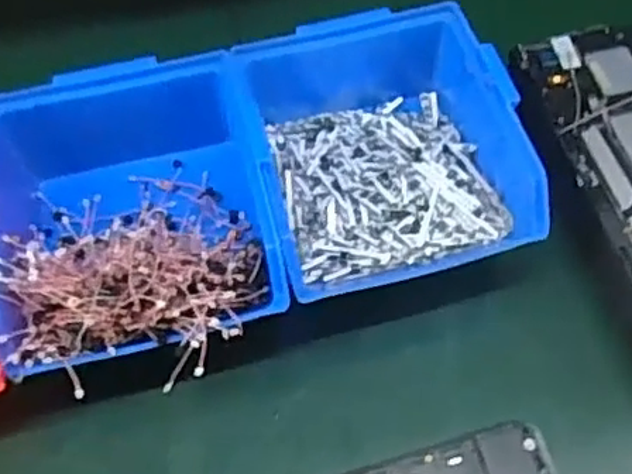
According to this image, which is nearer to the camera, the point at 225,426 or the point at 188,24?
the point at 225,426

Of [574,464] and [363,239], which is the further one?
[363,239]

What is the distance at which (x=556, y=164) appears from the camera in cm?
40.0

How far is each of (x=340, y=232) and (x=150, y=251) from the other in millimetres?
93

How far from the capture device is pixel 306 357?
1.255 feet

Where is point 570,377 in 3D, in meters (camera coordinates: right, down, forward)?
(0.119, 0.066, 0.374)

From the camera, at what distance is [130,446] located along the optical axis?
0.366 m

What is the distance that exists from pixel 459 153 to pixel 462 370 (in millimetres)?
114

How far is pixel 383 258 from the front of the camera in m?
0.389

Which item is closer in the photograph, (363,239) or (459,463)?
(459,463)

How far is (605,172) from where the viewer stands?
39.8 cm

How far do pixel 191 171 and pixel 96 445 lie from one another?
0.147 metres

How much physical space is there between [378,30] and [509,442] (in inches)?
8.27

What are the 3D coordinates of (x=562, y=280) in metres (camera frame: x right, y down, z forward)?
(0.121, 0.021, 0.391)

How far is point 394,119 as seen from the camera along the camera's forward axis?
0.442 meters

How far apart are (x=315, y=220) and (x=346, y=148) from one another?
1.95 inches

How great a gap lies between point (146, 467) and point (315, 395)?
0.080 m

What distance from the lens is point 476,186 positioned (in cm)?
40.4

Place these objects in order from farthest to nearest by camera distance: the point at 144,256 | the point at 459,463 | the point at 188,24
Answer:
the point at 188,24, the point at 144,256, the point at 459,463

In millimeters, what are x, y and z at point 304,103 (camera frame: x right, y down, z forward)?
(-7, -75, 453)

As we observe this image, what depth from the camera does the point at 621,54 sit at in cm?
44.0

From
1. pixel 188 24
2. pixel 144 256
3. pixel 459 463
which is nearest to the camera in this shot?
pixel 459 463

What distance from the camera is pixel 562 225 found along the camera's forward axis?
15.48 inches
